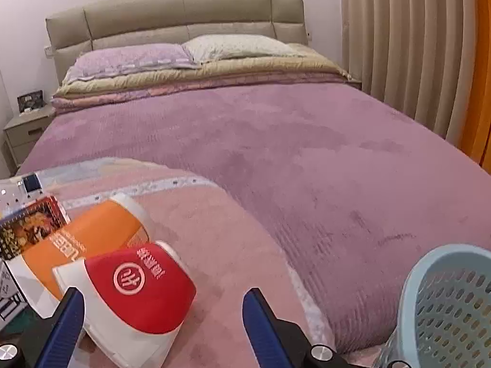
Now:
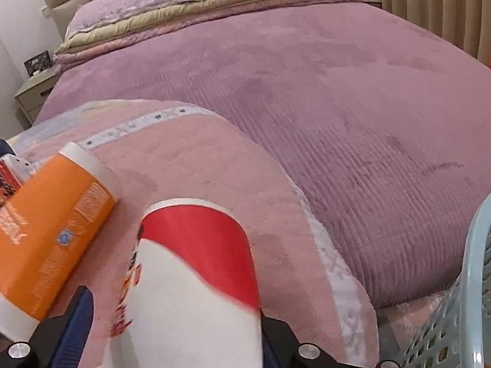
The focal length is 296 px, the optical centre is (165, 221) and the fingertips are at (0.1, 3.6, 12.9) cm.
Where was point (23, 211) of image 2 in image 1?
[81, 240]
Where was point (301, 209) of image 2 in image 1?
[284, 263]
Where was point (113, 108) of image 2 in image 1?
[130, 168]
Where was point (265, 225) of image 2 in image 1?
[258, 272]
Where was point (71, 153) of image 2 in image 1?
[123, 201]
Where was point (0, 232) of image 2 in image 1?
[58, 253]
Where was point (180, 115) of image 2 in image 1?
[192, 184]
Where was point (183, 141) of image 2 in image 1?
[196, 205]
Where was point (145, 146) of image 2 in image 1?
[167, 205]
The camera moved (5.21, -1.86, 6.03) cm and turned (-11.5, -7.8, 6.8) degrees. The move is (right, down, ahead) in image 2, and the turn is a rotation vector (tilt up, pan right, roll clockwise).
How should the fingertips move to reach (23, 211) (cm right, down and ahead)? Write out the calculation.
Match in image 1: (81, 240)
Lens distortion: too large to triangulate
Depth: about 16.3 cm
Right of the camera: about -8.5 cm
Down from the camera: about -0.6 cm
Offset = (right, down, depth) - fingertips = (-8.5, -0.6, 16.3) - (0.1, 3.6, 12.9) = (-8.6, -4.2, 3.4) cm
Between the fingers? no
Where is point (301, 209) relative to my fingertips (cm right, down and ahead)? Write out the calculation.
Match in image 1: (284, 263)
Lens distortion: large, but it mostly cancels out here
Without the rotation = (284, 263) rotated by (11.5, 7.8, -6.8) degrees = (334, 186)
Disparity in x = 334 - 301 = 33 px
Pixels from centre = 334 - 165 = 169 px
Depth = (focal length * move right - pixels from centre * move ahead) / disparity = (296 * 5.21 - 169 * 6.03) / 33 = (1542.16 - 1019.07) / 33 = 523.09 / 33 = 15.9 cm
Right of the camera: about 7.8 cm
Down from the camera: about -0.7 cm
Offset = (right, down, depth) - fingertips = (7.8, -0.7, 15.9) - (0.1, 3.6, 12.9) = (7.7, -4.3, 3.0) cm
Between the fingers? no
